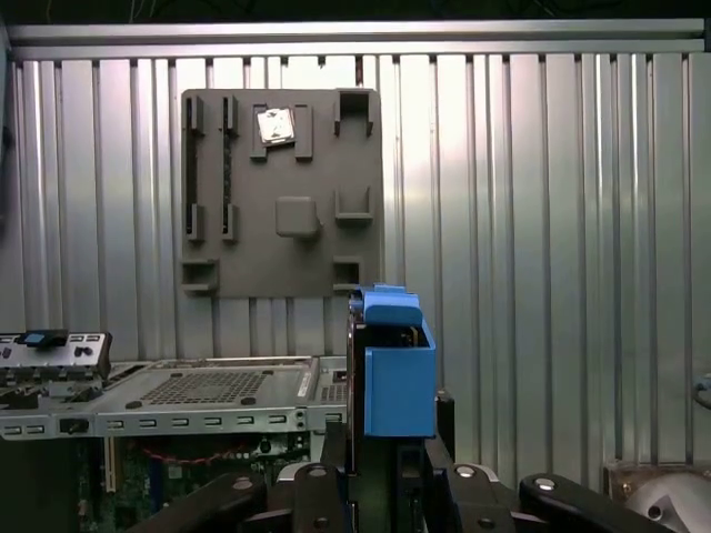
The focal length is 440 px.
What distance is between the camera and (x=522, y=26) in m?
0.470

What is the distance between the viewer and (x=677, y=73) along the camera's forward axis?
0.477 m

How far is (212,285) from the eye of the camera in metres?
0.440

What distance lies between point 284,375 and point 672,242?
43.8 cm

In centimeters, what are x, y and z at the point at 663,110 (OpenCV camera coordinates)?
(33.8, -17.8, 47.7)

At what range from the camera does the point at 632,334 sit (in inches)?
18.76

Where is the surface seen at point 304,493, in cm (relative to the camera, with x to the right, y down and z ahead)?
(-1.1, 5.0, 9.9)

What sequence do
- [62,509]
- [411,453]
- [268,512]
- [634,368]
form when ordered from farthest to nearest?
[634,368], [62,509], [411,453], [268,512]

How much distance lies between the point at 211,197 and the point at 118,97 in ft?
0.481

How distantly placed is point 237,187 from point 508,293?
308 millimetres

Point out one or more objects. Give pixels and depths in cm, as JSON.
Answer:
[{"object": "disk", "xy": [393, 365], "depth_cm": 11.8}]

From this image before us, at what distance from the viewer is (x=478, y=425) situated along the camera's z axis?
475mm

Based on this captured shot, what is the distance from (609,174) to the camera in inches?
18.68

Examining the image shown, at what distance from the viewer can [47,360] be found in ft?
1.082

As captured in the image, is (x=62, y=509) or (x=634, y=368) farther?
(x=634, y=368)

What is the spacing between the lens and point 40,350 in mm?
333

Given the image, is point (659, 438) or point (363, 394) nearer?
point (363, 394)

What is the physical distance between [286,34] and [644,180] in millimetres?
419
